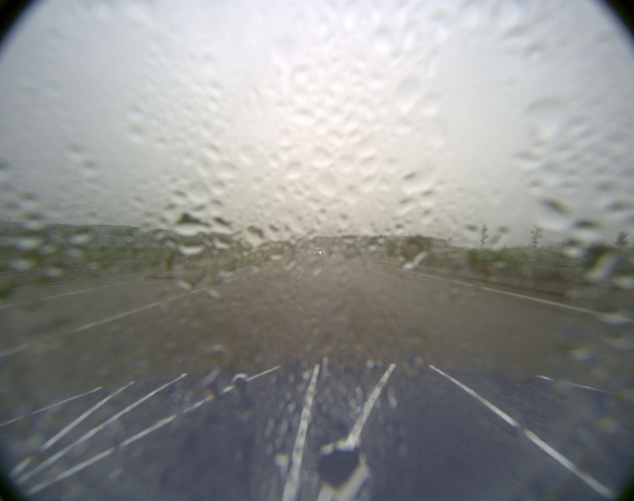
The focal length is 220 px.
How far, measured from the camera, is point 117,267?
20.5 metres

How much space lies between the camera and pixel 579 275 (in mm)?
6269

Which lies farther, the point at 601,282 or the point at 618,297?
the point at 601,282

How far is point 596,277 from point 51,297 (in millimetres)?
19246

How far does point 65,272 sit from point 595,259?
27.4 metres

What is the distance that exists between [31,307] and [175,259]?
80.8 ft

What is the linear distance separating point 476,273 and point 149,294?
47.6 feet

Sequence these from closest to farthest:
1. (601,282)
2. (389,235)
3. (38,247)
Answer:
(389,235) < (601,282) < (38,247)

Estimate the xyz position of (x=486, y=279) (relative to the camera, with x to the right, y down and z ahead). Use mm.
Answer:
(7209, 1133, 9536)

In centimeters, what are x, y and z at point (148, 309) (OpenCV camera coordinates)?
(-531, 176, 697)

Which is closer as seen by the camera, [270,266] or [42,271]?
[42,271]

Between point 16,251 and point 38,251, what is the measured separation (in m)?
1.90

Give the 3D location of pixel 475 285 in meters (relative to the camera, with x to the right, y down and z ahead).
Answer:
(6.73, 1.39, 9.55)

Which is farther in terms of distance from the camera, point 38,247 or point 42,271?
point 38,247

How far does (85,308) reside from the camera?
7.34 m

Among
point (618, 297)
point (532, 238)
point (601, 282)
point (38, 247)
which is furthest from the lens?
point (532, 238)

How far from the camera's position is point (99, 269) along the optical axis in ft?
69.3

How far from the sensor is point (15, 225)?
1772 cm

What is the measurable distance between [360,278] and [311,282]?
292 centimetres

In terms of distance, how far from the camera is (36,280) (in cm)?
1441

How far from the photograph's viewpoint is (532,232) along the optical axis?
33.2 meters

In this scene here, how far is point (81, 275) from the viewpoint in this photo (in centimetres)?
1675

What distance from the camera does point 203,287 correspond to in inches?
431
